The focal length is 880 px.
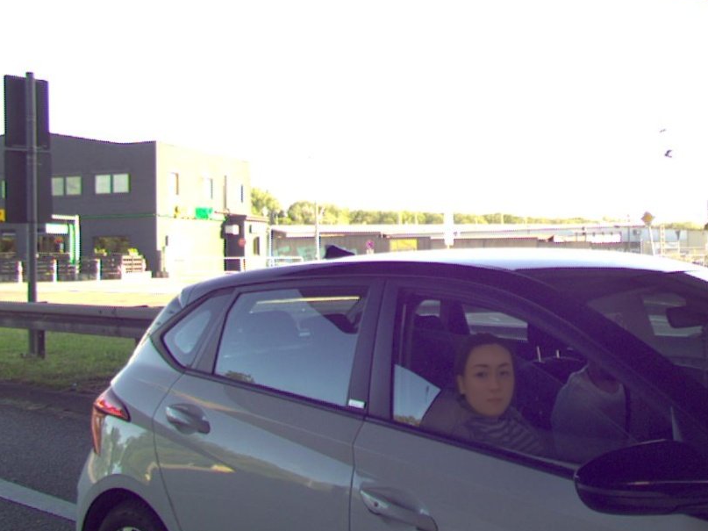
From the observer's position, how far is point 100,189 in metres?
50.3

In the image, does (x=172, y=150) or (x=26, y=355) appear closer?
(x=26, y=355)

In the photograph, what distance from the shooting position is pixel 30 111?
37.5 ft

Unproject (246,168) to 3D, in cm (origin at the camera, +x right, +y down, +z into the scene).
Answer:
(-694, -622, 5820)

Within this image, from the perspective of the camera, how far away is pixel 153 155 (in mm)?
48927

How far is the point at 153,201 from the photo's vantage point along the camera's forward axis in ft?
161

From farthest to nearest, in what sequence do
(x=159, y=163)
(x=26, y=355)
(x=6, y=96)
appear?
(x=159, y=163) → (x=26, y=355) → (x=6, y=96)

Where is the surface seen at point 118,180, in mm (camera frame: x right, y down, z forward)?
(-12911, -4625, 49811)

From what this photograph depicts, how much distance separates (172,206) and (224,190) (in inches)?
228

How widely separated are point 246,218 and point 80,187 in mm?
9920

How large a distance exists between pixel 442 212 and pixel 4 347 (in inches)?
498

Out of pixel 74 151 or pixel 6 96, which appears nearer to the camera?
pixel 6 96

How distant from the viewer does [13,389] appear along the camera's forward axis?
8.98m

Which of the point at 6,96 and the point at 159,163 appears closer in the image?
the point at 6,96

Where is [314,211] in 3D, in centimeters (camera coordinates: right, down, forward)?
(-335, -472, 7868)

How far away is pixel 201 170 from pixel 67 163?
7352 millimetres

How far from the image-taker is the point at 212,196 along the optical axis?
54.2 metres

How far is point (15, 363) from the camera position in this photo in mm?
10682

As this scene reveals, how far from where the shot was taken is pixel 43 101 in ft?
38.4

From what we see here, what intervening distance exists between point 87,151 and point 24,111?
40.5m

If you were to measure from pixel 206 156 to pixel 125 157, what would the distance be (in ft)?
18.1

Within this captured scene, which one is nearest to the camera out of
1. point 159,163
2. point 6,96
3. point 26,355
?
point 6,96

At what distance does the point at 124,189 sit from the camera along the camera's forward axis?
49787 millimetres
